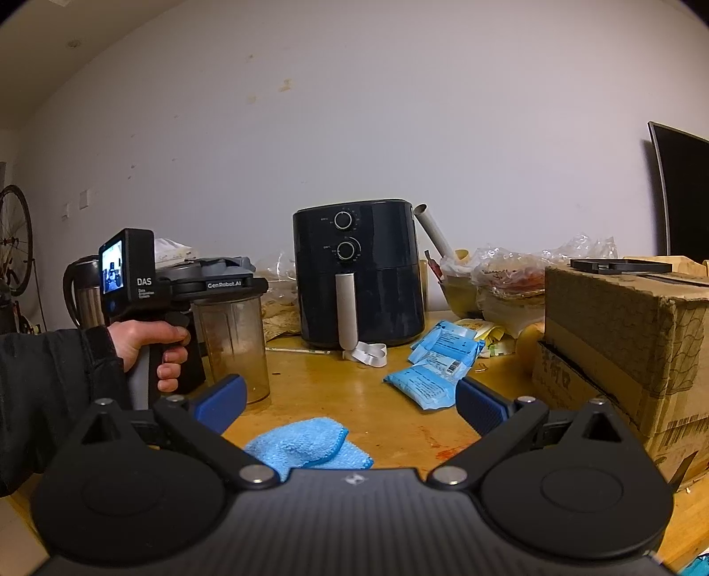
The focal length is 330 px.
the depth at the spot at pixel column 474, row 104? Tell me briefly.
Estimated at 101.2 cm.
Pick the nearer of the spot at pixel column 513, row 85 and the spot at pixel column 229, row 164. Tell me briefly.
The nearer one is the spot at pixel column 513, row 85.
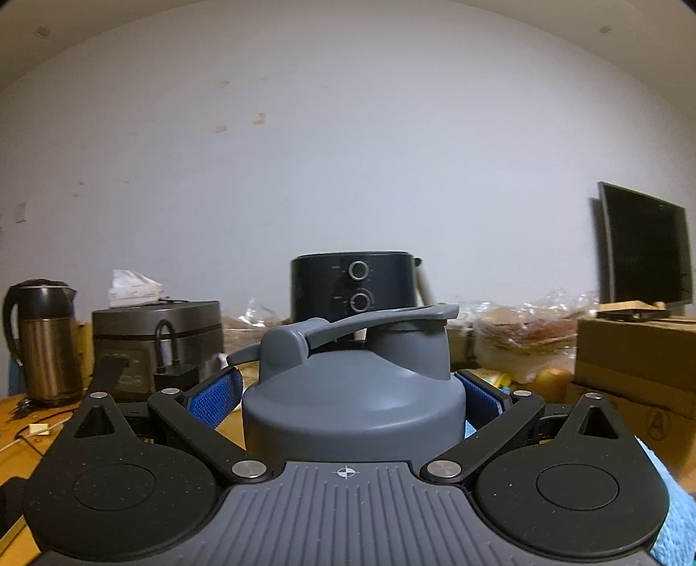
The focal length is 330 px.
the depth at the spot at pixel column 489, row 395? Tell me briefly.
Estimated at 10.5 cm.
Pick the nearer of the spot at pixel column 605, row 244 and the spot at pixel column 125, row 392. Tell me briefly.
The nearer one is the spot at pixel column 125, row 392.
